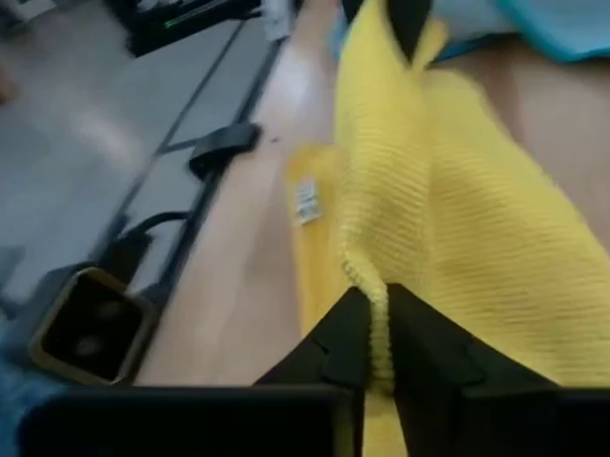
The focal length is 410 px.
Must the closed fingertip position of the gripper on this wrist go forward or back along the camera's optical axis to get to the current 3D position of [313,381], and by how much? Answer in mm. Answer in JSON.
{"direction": "back", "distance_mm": 49}

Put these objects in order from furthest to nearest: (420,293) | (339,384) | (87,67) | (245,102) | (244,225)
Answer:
(87,67) → (245,102) → (244,225) → (420,293) → (339,384)

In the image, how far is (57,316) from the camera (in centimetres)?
18.1

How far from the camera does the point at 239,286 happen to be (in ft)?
0.696

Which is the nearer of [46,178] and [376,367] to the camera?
[376,367]

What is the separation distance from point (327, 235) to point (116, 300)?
0.105 m

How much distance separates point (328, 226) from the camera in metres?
0.200

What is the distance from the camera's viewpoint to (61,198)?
2.360 m

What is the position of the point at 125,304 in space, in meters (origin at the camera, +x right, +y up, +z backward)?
(-0.087, -0.037, -0.206)

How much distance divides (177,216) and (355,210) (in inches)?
7.55

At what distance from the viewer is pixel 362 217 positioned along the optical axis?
110 mm

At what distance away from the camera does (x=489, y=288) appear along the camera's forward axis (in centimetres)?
11.7

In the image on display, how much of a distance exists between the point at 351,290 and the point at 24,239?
258.3cm

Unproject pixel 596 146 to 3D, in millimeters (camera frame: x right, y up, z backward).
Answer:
(124, 35, -165)

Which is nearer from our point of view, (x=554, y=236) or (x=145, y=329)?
(x=554, y=236)

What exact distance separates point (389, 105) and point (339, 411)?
4.13 inches

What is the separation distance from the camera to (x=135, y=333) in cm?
20.8

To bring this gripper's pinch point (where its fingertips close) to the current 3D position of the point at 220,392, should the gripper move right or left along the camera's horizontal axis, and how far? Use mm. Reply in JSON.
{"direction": "left", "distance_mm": 26}

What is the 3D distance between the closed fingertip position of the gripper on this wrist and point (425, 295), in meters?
0.020

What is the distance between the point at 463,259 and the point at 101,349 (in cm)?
16.4

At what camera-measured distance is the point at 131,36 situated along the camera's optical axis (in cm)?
56.9

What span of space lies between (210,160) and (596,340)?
10.35 inches

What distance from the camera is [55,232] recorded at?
212.8 centimetres

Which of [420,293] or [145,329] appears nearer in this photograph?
[420,293]

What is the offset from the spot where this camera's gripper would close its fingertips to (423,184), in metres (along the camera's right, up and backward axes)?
(0.016, 0.032, -0.008)

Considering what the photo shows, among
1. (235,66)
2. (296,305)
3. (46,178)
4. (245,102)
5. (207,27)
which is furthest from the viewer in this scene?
(46,178)

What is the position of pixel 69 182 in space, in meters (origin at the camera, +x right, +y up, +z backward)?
(-1.349, 0.266, -2.456)
